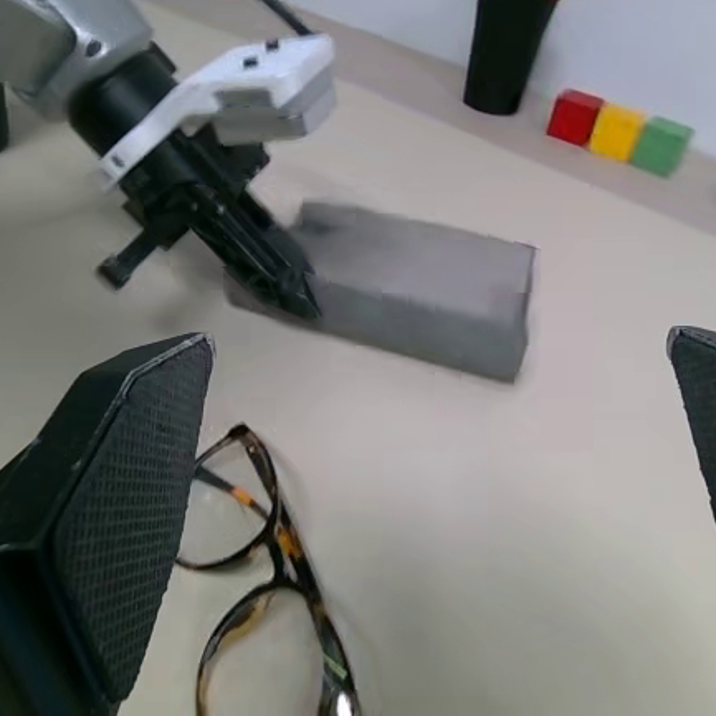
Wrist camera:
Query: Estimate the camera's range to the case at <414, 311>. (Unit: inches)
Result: Approx. 12.3 in.
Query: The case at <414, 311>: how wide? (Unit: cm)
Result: Approx. 10.9 cm.
